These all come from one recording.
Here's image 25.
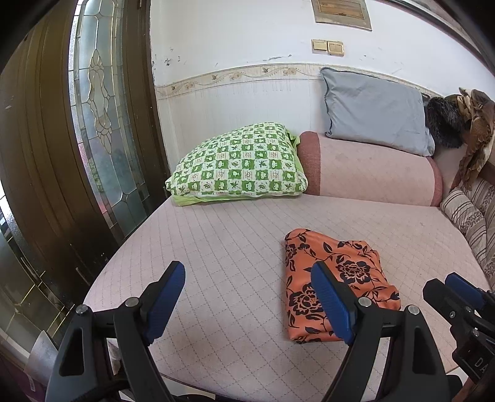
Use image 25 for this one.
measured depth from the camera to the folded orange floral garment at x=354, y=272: 13.0 inches
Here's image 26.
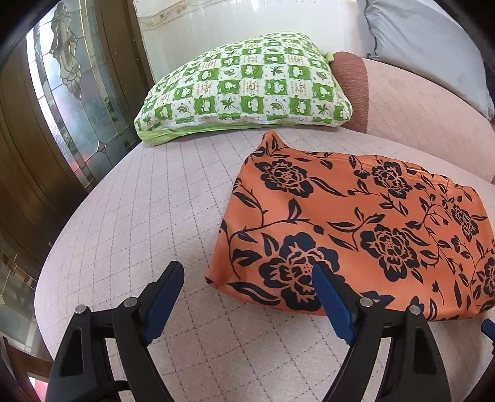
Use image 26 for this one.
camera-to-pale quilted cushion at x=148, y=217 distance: 10.2 inches
